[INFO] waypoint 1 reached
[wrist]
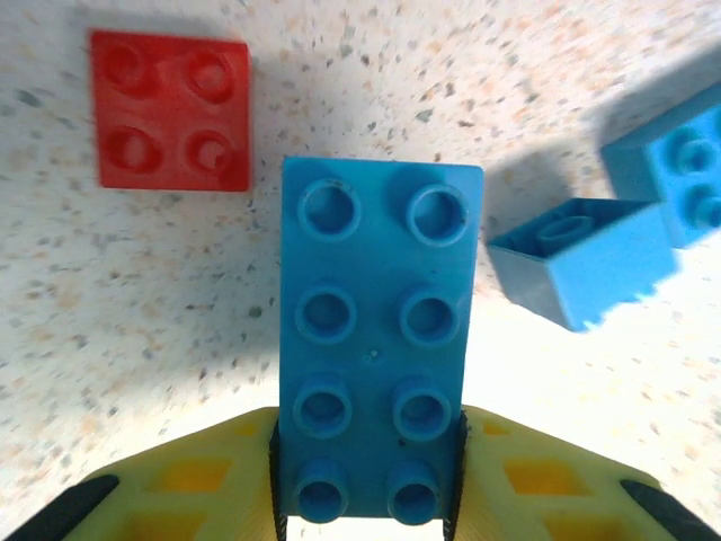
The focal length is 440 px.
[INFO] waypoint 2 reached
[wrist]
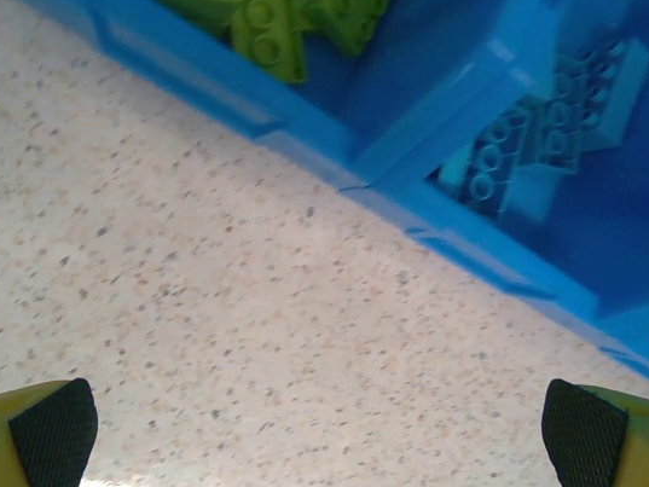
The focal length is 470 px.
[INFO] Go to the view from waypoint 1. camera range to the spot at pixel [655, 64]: 12.7 centimetres
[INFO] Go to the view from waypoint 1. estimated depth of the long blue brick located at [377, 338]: 7.1 centimetres
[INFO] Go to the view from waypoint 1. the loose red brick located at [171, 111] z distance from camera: 9.2 centimetres
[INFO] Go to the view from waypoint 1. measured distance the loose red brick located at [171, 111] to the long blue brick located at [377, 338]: 6.5 centimetres
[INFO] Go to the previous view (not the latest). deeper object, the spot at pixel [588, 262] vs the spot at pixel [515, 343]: the spot at pixel [515, 343]
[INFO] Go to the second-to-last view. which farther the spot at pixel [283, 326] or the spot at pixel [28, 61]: the spot at pixel [28, 61]
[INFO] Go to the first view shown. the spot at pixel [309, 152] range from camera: 11.6 centimetres
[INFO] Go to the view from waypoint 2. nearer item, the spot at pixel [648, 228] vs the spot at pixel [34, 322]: the spot at pixel [34, 322]
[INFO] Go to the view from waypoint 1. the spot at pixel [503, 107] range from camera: 12.2 centimetres
